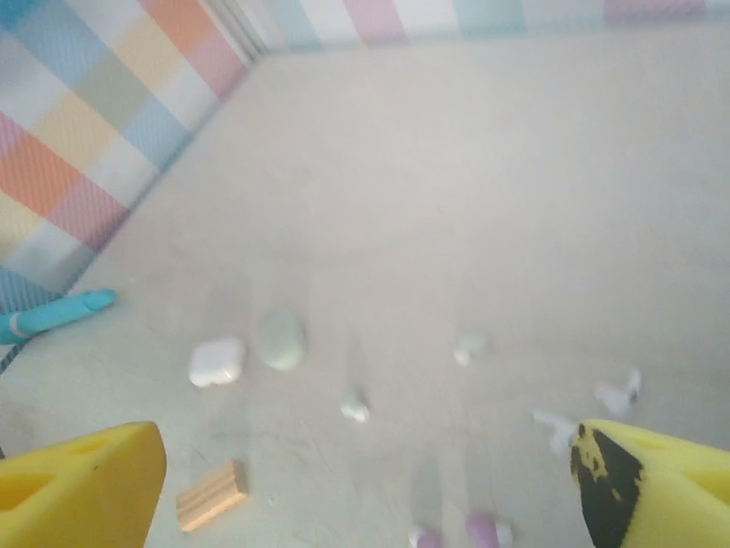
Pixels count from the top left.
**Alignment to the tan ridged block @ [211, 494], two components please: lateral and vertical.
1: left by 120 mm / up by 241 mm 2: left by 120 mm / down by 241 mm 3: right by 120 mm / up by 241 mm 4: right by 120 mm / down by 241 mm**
2

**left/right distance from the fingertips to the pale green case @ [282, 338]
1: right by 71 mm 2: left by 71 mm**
2

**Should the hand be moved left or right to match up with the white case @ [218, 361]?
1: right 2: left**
2

